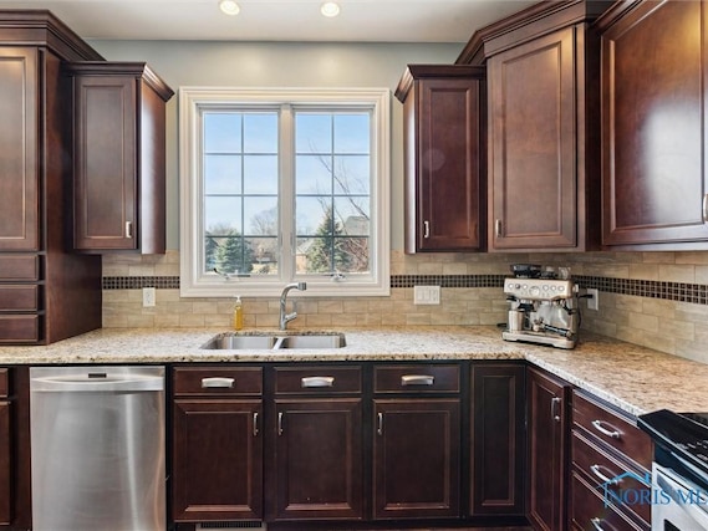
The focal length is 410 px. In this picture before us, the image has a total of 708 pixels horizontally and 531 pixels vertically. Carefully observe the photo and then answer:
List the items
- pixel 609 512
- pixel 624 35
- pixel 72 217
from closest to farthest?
pixel 609 512 → pixel 624 35 → pixel 72 217

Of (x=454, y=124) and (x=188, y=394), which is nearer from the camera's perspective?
(x=188, y=394)

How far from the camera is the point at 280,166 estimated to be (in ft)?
8.67

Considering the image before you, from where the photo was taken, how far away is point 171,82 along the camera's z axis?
2547 mm

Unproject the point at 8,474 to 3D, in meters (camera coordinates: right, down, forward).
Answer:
(-1.58, 0.96, 1.79)

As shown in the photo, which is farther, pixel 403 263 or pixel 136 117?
pixel 403 263

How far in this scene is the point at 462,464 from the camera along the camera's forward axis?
1.95 m

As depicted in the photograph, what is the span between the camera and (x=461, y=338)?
2.24m

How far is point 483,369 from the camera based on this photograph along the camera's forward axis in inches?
77.0

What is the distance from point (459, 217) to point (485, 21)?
1.19 m

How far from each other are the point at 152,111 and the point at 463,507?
2703 mm

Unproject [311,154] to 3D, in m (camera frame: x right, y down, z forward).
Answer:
(-0.28, -0.73, 2.68)

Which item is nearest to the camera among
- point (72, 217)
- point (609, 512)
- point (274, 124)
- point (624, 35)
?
point (609, 512)

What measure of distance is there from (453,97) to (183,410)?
7.03ft

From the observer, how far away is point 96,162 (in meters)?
2.16

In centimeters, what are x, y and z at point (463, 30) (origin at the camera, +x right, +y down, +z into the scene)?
(67, -144, 252)

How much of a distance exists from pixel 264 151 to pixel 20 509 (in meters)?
2.28

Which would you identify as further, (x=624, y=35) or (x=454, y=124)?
(x=454, y=124)

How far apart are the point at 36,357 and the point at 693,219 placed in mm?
2695

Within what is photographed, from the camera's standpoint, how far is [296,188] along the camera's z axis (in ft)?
8.75

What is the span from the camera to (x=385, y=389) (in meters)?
1.93

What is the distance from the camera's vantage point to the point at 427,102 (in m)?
2.28

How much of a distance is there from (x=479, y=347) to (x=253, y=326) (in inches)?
54.2
